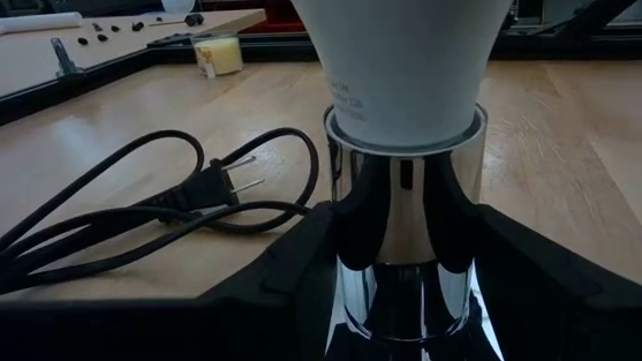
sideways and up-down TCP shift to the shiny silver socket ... 0.1 cm to the left, 1.3 cm down
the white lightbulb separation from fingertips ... 6.6 cm
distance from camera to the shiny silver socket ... 9.8 cm
